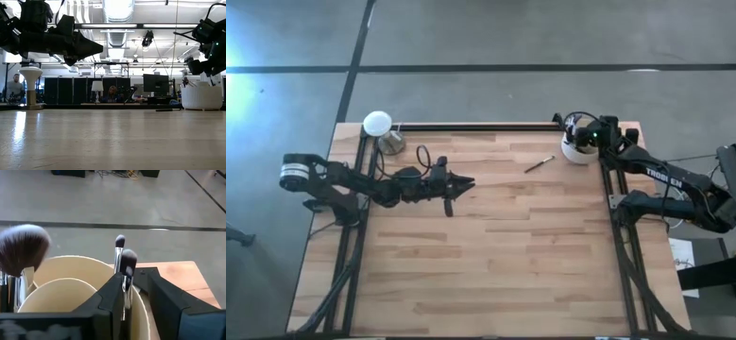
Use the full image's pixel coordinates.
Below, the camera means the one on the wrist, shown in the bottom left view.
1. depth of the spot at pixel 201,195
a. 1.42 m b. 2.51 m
b
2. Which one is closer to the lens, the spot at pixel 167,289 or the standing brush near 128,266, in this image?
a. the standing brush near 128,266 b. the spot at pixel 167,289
b
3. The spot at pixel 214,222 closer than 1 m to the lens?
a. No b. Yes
a
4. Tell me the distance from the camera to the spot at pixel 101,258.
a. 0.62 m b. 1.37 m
b
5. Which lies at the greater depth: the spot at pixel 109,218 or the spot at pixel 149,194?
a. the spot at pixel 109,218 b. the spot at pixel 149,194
b
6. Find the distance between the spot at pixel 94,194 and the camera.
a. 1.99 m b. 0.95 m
a
